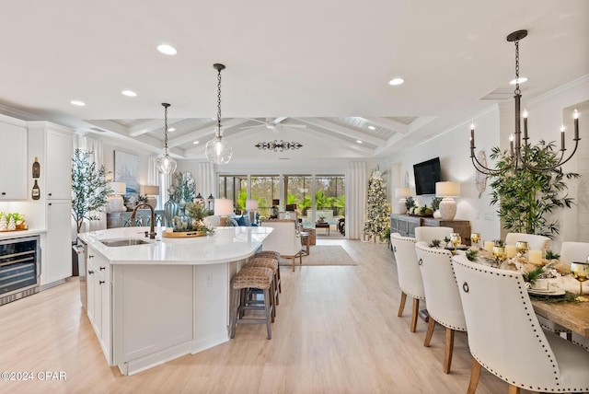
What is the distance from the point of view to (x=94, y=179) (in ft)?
18.7

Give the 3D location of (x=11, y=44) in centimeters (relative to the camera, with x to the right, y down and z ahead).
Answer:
(-242, -130, 256)

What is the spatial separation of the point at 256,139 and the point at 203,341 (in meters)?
7.42

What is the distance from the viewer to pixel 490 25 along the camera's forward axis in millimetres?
2291

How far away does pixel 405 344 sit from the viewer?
2771 mm

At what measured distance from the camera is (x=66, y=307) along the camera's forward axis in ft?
12.0

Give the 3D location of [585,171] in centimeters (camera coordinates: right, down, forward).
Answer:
(343, -30, 352)

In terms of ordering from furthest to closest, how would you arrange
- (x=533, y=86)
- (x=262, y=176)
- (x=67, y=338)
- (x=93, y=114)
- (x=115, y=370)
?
(x=262, y=176) → (x=93, y=114) → (x=533, y=86) → (x=67, y=338) → (x=115, y=370)

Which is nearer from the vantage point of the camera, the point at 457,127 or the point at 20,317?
the point at 20,317

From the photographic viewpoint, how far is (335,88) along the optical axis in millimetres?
3643

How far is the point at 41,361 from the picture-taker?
8.07ft

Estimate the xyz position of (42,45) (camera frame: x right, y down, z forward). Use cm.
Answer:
(-218, -131, 258)

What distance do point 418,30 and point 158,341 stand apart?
3229mm

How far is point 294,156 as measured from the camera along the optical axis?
952 cm

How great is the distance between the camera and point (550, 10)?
213 cm

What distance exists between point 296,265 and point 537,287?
4494 millimetres

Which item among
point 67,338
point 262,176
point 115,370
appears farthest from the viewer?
point 262,176

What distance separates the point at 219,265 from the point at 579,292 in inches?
100

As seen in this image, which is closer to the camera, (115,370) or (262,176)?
(115,370)

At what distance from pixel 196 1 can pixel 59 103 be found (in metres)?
3.37

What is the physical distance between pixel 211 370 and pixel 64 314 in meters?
2.26

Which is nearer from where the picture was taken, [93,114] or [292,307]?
[292,307]

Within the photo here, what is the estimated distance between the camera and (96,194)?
5953 millimetres
